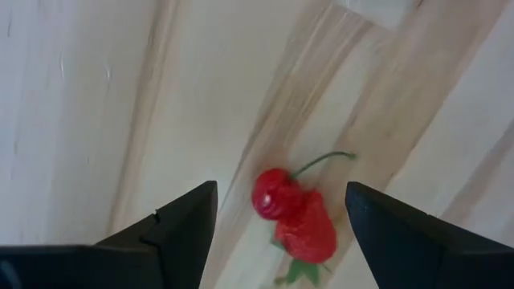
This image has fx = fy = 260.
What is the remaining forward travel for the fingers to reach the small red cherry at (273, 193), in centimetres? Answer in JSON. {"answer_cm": 1.7}
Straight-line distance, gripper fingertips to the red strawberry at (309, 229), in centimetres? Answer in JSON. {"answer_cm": 3.3}
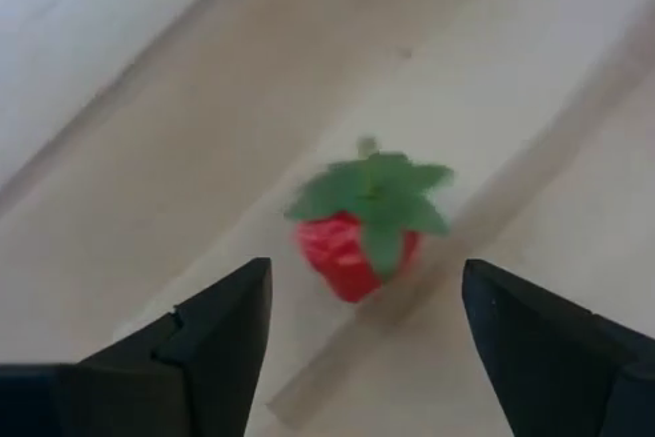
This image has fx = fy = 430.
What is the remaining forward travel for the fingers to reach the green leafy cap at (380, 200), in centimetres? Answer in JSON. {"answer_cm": 0.7}
